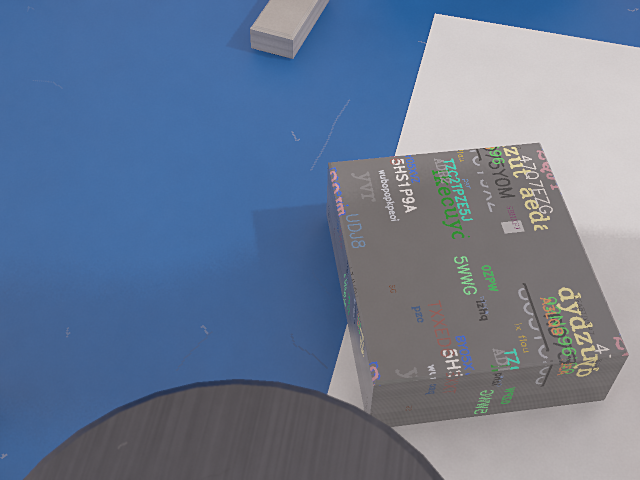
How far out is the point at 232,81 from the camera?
1.161 feet

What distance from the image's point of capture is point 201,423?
118 millimetres

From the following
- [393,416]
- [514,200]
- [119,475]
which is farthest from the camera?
[514,200]

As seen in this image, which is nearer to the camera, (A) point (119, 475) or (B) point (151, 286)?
(A) point (119, 475)

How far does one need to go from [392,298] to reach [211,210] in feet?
0.285

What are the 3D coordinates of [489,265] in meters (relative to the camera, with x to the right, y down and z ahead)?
(0.050, 0.008, 0.262)

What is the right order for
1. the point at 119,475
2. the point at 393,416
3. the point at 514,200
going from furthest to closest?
the point at 514,200 → the point at 393,416 → the point at 119,475

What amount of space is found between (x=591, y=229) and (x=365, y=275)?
0.314ft

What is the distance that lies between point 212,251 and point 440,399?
96mm

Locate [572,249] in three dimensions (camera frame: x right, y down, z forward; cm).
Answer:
(7.6, 0.3, 26.6)

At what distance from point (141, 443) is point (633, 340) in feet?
0.670

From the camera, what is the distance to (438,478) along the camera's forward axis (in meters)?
0.115

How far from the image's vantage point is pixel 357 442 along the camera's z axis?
0.383ft

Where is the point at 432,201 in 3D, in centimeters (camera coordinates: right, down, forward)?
(3.5, -1.2, 27.8)

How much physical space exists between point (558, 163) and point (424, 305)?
0.106 meters

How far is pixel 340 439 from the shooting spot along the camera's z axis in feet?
0.384

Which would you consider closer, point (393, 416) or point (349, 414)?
point (349, 414)

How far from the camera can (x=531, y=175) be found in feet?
0.936

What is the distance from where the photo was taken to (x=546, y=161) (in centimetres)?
28.9

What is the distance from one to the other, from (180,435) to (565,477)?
165mm

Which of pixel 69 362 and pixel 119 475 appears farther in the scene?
pixel 69 362

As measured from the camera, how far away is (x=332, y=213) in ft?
0.954

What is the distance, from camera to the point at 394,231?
270 mm
